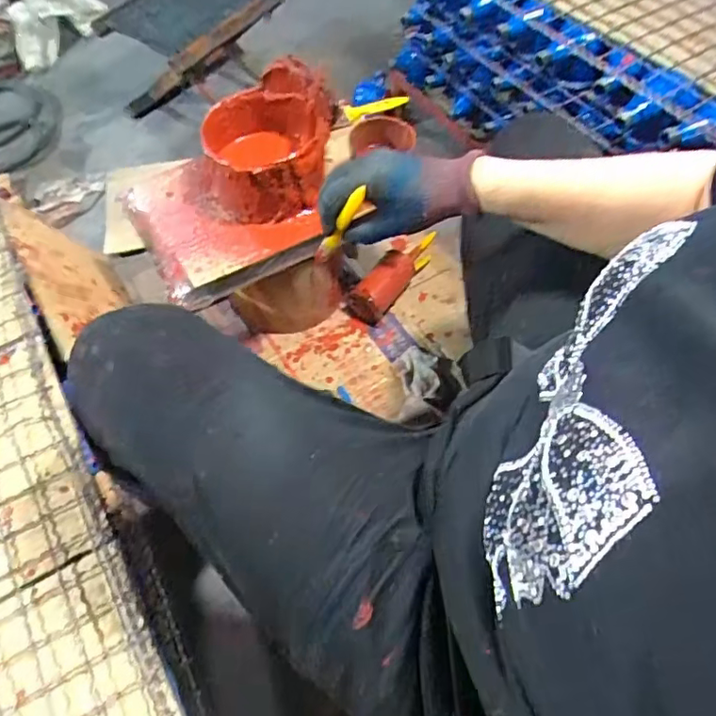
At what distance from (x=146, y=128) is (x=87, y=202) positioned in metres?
0.295

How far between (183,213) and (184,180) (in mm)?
67

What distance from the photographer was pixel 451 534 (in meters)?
0.373

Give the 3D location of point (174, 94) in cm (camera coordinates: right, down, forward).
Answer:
(-42.4, -61.0, 131.3)

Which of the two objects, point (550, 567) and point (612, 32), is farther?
point (612, 32)

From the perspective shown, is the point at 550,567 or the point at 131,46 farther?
the point at 131,46

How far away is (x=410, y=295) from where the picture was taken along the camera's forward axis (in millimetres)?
1035

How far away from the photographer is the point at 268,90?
2.687ft

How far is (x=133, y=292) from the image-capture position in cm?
103.8

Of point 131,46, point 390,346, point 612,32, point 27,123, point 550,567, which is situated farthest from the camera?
point 27,123

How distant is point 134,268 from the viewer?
1069 millimetres

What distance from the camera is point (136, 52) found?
1.171m

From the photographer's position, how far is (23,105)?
4.482 feet

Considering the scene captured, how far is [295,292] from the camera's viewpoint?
0.989 metres

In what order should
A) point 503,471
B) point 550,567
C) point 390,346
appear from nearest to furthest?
point 550,567
point 503,471
point 390,346

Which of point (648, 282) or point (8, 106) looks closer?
point (648, 282)

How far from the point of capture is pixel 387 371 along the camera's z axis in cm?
95.5

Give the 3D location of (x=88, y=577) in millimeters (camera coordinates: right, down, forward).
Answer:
(-246, 200, 517)

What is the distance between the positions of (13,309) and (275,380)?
41.9 centimetres

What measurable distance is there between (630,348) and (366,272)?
777mm

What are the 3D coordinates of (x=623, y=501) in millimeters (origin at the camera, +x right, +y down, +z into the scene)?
(94, 51, 201)

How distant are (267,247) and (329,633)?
0.555 m

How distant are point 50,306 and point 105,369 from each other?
0.455 metres
